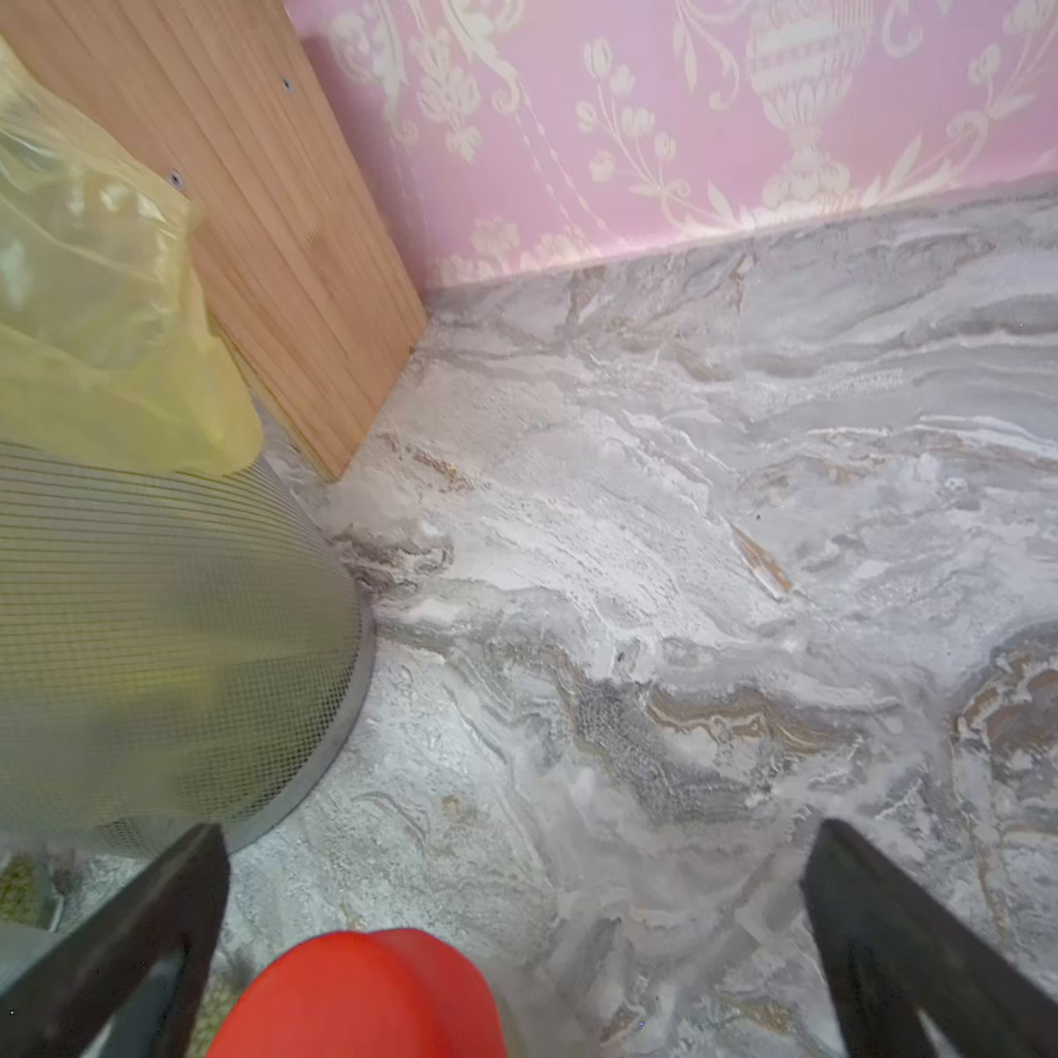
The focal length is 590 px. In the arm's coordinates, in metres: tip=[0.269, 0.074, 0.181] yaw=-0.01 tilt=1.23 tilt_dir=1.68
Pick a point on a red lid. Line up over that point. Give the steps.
Red lid: pixel (387, 994)
Where the gripper would land: (661, 1000)
Error right in the picture ≈ -0.040 m
Error up in the picture ≈ -0.011 m
Picture right, in the arm's axes = (cos(yaw), sin(yaw)) = (cos(-0.01), sin(-0.01)) = (1.000, -0.010)
Picture up, in the arm's axes = (-sin(yaw), cos(yaw)) = (0.010, 1.000)
Move = error right * picture right + error up * picture up = -0.040 * (1.000, -0.010) + (-0.011) * (0.010, 1.000) = (-0.040, -0.011) m
Target = tip + move = (0.269, 0.074) + (-0.040, -0.011) = (0.229, 0.063) m
Length of the move = sqrt((-0.040)^2 + (-0.011)^2) = 0.041 m
Lined up already (within 0.02 m)? 0.041 >= 0.02, so no
